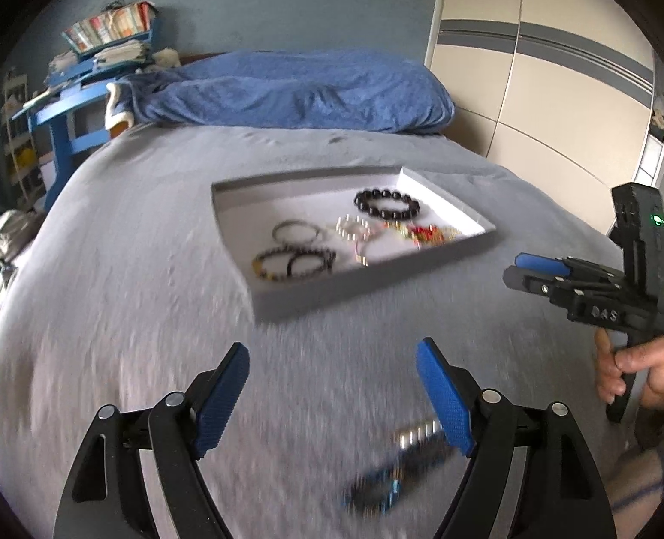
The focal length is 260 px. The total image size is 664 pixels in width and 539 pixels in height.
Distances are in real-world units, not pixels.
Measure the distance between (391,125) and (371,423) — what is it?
102.3 centimetres

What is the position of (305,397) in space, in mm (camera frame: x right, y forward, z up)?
(-16, 143, -76)

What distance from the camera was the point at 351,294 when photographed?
0.204 m

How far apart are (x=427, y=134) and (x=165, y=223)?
1.096 m

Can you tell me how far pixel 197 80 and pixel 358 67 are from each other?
26.22 inches

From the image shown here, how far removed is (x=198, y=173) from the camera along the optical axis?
0.386 metres

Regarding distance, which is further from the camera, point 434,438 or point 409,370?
point 409,370

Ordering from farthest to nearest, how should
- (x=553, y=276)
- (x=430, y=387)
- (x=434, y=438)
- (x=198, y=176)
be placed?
(x=198, y=176) > (x=553, y=276) > (x=434, y=438) > (x=430, y=387)

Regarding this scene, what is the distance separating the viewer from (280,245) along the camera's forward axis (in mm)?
253

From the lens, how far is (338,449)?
0.393ft

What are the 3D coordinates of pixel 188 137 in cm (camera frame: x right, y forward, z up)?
(-40.3, 59.7, 37.5)

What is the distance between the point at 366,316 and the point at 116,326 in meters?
0.201

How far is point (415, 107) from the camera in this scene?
0.865 meters

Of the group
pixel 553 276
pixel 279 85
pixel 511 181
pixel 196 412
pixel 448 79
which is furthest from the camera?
pixel 448 79

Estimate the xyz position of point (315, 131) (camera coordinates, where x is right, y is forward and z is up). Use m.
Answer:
(-0.052, 0.749, 0.432)

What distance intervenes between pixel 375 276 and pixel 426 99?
1.018 meters

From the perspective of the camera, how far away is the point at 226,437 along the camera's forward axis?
0.380 feet

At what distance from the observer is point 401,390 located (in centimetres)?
15.2

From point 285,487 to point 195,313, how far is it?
136 millimetres

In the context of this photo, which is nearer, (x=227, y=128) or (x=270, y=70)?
(x=227, y=128)

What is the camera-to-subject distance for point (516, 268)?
172mm

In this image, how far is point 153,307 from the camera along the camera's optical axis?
0.174 m

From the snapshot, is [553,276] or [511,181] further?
[511,181]
